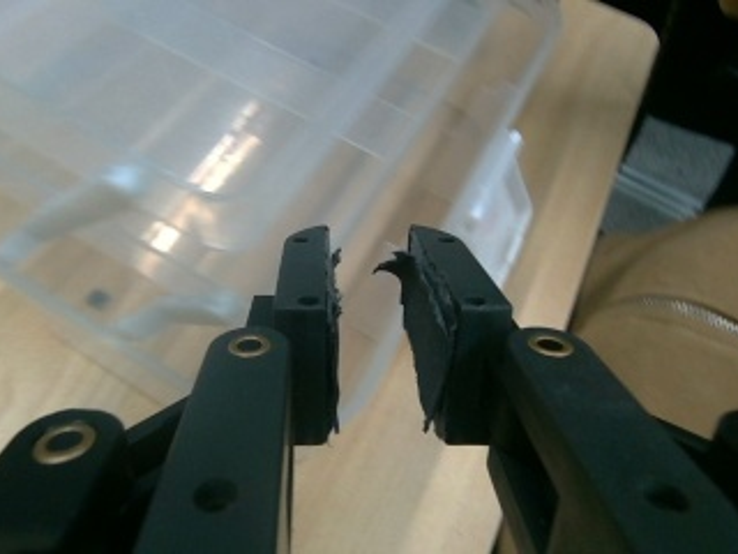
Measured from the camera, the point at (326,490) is 251 millimetres away.
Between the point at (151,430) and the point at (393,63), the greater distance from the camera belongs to the point at (393,63).
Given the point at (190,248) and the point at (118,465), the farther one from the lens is the point at (190,248).
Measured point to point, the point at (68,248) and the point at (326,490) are 205 millimetres apart.
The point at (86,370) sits 256 millimetres from the camera.
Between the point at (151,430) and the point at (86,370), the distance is 224 millimetres.
